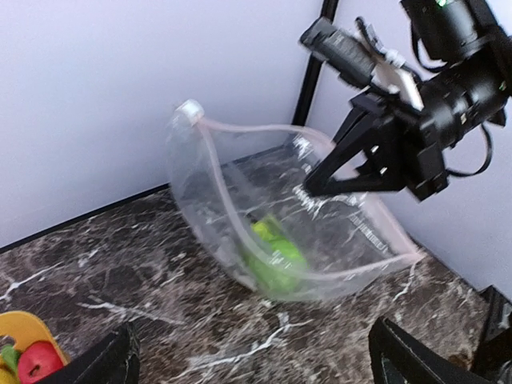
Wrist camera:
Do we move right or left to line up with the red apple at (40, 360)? left
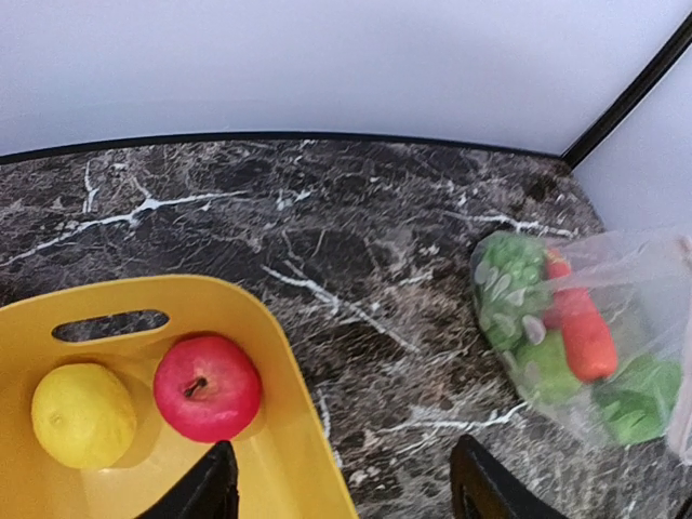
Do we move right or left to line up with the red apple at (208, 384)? left
